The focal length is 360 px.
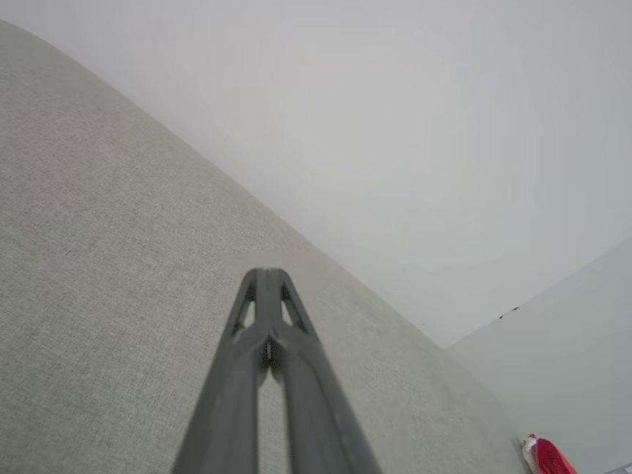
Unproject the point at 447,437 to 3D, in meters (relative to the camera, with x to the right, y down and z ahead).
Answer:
(0.123, 0.188, 0.352)

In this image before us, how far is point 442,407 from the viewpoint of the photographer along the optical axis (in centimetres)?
38.1

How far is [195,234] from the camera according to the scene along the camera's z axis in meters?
0.294

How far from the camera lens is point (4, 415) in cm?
13.9

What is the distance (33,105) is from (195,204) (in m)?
0.160

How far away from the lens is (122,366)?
0.186 metres

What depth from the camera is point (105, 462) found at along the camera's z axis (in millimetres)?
158

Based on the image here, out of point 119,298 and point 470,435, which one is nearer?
point 119,298

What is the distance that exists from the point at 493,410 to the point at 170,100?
2.060 ft

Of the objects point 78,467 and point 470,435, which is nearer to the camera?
point 78,467

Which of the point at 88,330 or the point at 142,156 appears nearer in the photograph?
the point at 88,330

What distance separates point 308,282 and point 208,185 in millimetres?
145

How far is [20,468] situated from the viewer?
13.4cm

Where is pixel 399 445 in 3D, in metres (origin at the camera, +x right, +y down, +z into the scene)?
(0.066, 0.167, 0.298)

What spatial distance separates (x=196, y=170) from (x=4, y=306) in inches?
9.30

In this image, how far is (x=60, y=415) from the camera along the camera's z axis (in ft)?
0.505

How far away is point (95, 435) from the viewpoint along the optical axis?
0.160m

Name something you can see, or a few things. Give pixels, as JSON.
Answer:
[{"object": "garment", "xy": [553, 469]}]
